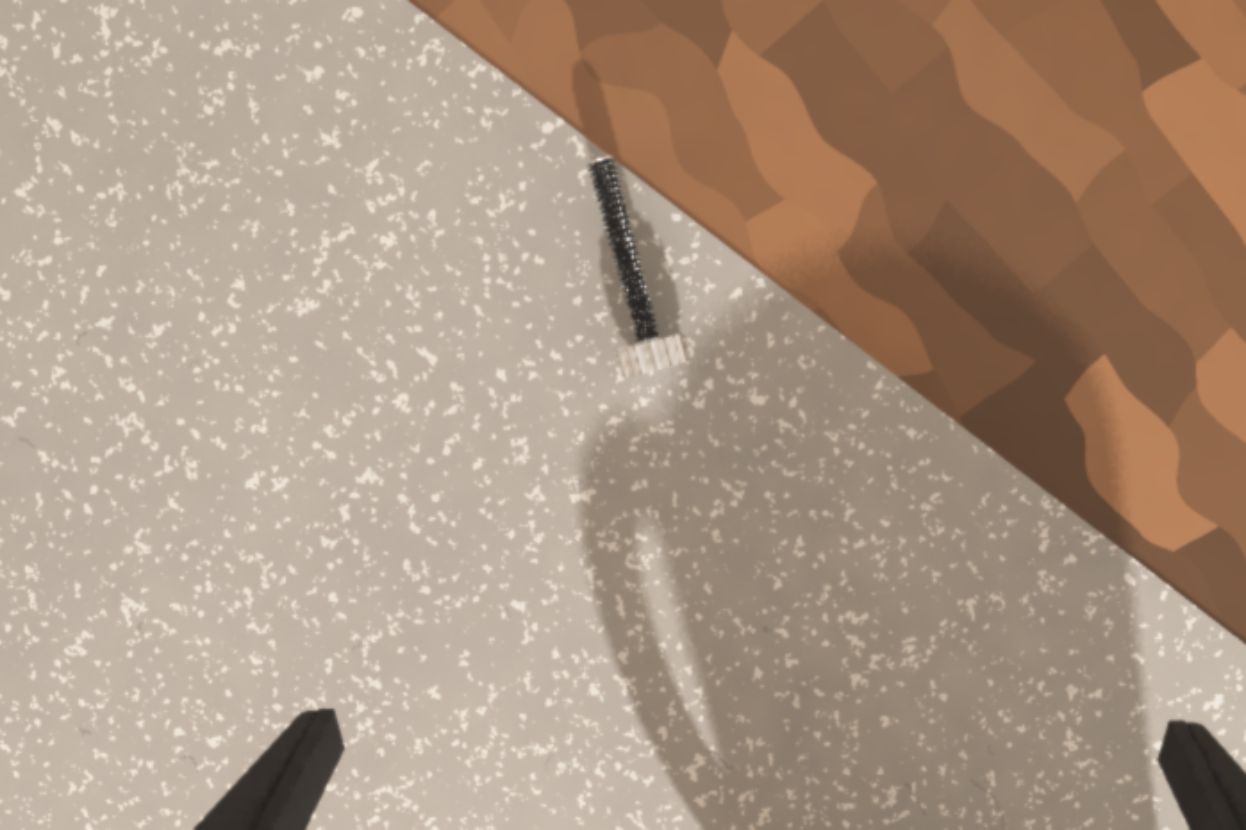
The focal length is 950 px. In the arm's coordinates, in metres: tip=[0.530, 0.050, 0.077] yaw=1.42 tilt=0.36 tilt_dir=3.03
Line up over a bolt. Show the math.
Bolt: pixel (632, 279)
Going straight down, the gripper lands at: (756, 561)
Error right in the image ≈ -0.024 m
Error up in the image ≈ 0.060 m
Image right, in the arm's axes = (cos(yaw), sin(yaw)) = (cos(1.42), sin(1.42)) = (0.150, 0.989)
Image up, in the arm's axes = (-sin(yaw), cos(yaw)) = (-0.989, 0.150)
Move = error right · image right + error up · image up = -0.024 · (0.150, 0.989) + 0.060 · (-0.989, 0.150) = (-0.063, -0.015) m
New position = tip + move = (0.530, 0.050) + (-0.063, -0.015) = (0.467, 0.035) m
Distance to move = √((-0.063)² + (-0.015)²) = 0.065 m
Lined up before the move (within 0.02 m)? 0.065 ≥ 0.02, so no
